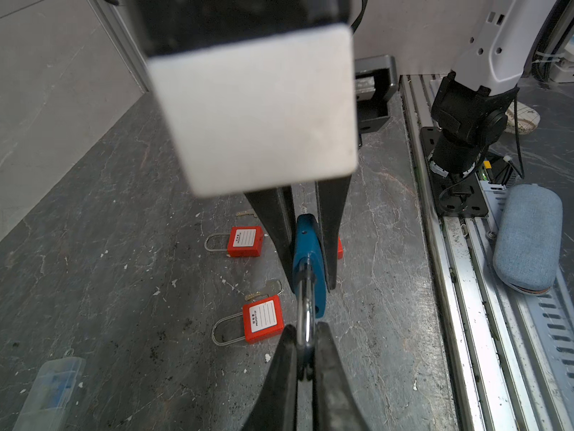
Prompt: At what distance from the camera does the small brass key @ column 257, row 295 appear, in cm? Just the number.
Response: 33.2

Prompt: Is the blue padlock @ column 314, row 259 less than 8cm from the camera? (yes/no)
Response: no

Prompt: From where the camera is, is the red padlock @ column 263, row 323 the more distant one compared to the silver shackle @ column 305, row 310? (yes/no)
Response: yes

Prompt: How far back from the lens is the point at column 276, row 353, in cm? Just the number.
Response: 8.1

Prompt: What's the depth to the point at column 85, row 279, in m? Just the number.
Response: 0.392

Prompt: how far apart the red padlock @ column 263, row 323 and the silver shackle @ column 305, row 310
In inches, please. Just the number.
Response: 8.9

